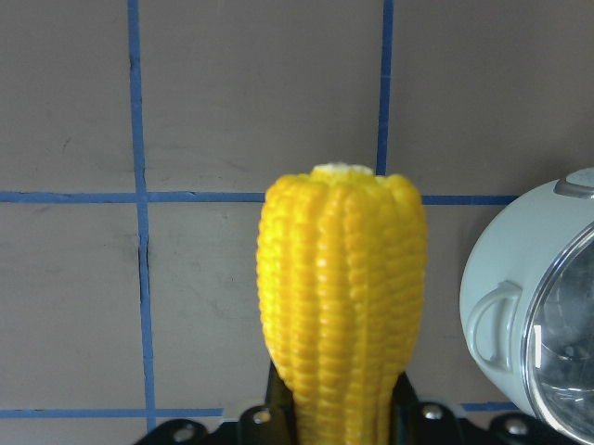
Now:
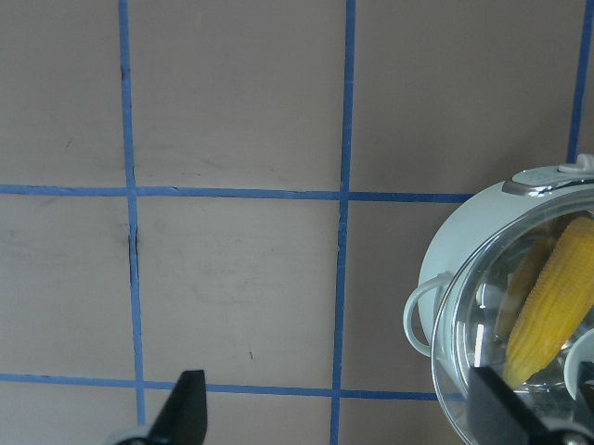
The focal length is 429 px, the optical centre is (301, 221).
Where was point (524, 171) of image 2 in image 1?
[578, 172]
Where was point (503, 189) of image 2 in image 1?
[556, 191]
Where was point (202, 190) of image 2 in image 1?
[224, 195]
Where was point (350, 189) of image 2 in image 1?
hidden
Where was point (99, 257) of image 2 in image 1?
[104, 272]
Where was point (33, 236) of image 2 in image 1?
[24, 251]
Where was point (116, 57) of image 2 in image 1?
[124, 43]
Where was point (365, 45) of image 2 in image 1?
[403, 37]
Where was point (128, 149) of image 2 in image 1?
[138, 150]
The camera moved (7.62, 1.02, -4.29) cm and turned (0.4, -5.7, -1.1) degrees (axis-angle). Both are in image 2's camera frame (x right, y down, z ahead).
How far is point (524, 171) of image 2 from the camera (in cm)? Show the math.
Same point in image 1: (578, 172)
Lens distortion: small
With the camera's turn undone = (578, 172) rotated by (-0.4, 5.7, 1.1) degrees = (644, 178)
Parallax in x = 644 − 524 = 120 px
Pixels from centre = 644 − 301 = 343 px
Depth = (focal length × move right − pixels from centre × move ahead) / parallax = (429 × 7.62 − 343 × (-4.29)) / 120 = (3268.98 − (-1471.47)) / 120 = 4740.45 / 120 = 39.5 cm
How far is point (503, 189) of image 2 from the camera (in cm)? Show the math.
Same point in image 1: (556, 191)
Lens distortion: small
With the camera's turn undone = (556, 191) rotated by (-0.4, 5.7, 1.1) degrees = (618, 198)
Parallax in x = 618 − 503 = 115 px
Pixels from centre = 618 − 301 = 317 px
Depth = (focal length × move right − pixels from centre × move ahead) / parallax = (429 × 7.62 − 317 × (-4.29)) / 115 = (3268.98 − (-1359.93)) / 115 = 4628.91 / 115 = 40.3 cm
